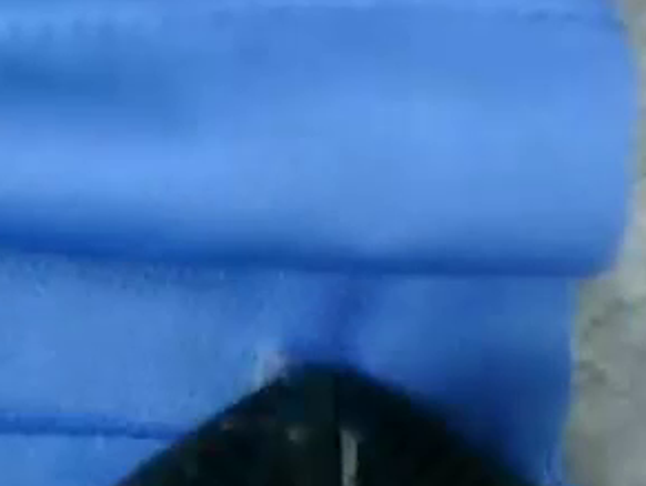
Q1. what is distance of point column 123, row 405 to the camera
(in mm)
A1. Approx. 128 millimeters

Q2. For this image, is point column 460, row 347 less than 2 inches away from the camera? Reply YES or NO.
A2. NO

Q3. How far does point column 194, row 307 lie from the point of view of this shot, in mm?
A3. Approx. 124 millimeters

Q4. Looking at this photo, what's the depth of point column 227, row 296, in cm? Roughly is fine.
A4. Approx. 12 centimeters

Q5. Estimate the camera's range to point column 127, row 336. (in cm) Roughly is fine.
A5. Approx. 13 centimeters

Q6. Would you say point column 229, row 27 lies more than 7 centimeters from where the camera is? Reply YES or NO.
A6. YES

